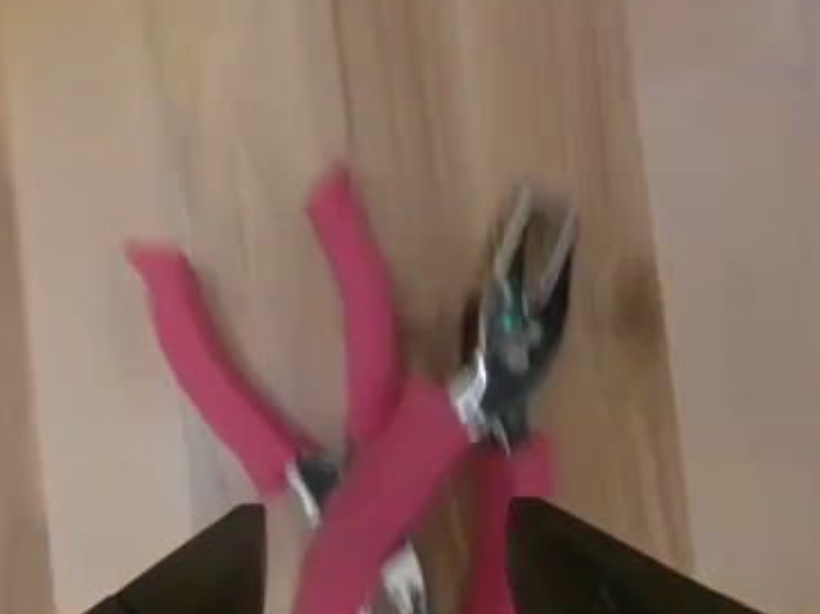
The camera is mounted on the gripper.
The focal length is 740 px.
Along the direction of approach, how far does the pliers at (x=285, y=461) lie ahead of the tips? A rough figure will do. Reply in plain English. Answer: The approach depth from the fingertips to the pliers at (x=285, y=461) is about 8 centimetres.
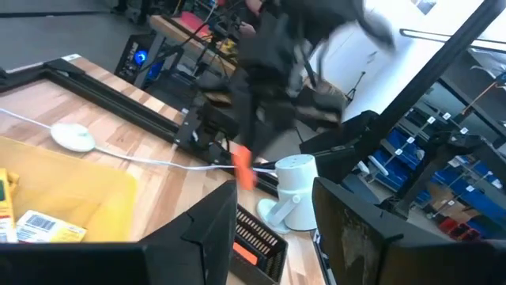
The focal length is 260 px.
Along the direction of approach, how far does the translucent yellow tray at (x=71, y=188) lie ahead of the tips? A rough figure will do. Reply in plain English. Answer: The approach depth from the fingertips to the translucent yellow tray at (x=71, y=188) is about 24 centimetres.
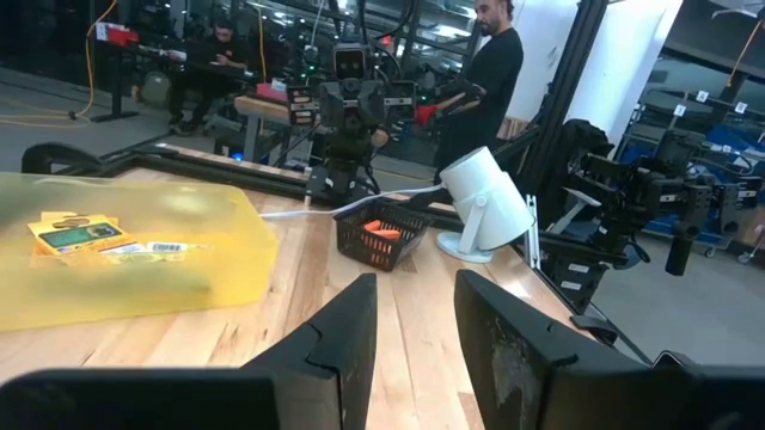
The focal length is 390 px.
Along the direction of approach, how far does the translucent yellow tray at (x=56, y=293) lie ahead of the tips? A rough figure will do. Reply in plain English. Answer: The approach depth from the fingertips to the translucent yellow tray at (x=56, y=293) is about 16 centimetres.
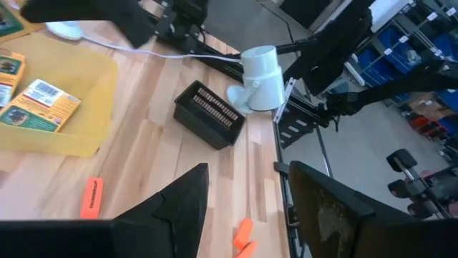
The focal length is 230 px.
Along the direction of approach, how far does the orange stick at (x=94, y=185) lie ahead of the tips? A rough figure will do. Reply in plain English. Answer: The approach depth from the fingertips to the orange stick at (x=94, y=185) is about 20 centimetres.
